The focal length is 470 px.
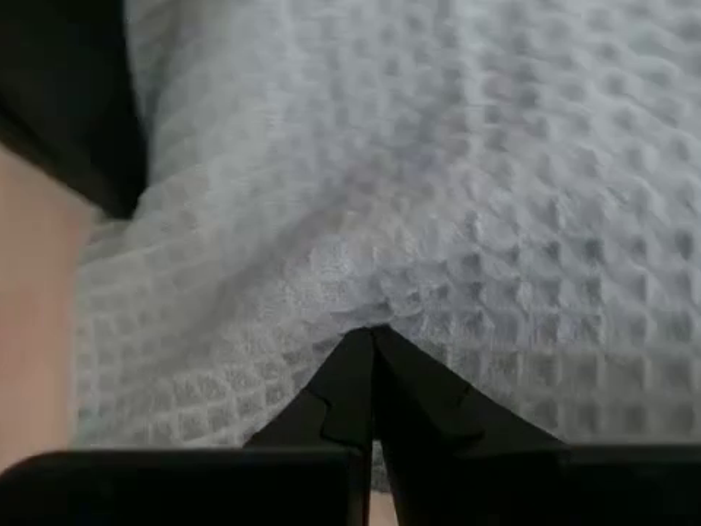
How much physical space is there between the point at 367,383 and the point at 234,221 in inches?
2.61

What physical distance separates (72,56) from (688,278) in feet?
0.494

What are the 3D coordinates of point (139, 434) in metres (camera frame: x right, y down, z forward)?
(-0.060, 0.049, 0.132)

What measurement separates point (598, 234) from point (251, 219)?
0.259ft

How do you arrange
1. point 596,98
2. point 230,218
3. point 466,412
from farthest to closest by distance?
point 230,218, point 596,98, point 466,412

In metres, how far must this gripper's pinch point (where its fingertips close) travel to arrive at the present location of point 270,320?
0.026

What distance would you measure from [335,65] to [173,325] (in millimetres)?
83

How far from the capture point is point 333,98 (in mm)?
113

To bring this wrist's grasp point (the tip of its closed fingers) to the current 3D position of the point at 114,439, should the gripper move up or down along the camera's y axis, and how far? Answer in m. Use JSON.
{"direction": "down", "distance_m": 0.032}

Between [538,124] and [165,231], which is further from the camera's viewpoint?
[165,231]

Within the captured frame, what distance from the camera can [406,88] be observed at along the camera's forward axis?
4.13 inches

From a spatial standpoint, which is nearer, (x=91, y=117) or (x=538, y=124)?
(x=538, y=124)

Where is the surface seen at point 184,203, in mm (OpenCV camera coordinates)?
(-45, -16, 128)

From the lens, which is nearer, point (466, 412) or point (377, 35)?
point (466, 412)

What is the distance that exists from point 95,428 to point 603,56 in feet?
0.521

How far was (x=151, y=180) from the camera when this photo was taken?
134 millimetres

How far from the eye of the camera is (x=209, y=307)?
0.422ft

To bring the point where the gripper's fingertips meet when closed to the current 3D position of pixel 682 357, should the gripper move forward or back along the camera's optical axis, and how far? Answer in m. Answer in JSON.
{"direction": "back", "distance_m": 0.025}

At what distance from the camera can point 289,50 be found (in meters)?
0.114

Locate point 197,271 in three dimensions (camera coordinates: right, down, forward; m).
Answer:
(-0.043, 0.002, 0.130)

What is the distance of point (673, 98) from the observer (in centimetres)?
8.6

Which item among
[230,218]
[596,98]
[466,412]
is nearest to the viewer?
[466,412]

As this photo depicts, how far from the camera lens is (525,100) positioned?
0.309 ft

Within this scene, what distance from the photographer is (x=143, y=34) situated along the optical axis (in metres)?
0.132

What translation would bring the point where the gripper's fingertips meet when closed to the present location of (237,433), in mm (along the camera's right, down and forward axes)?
(-34, 24, 9)

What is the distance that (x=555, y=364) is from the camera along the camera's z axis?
92 mm
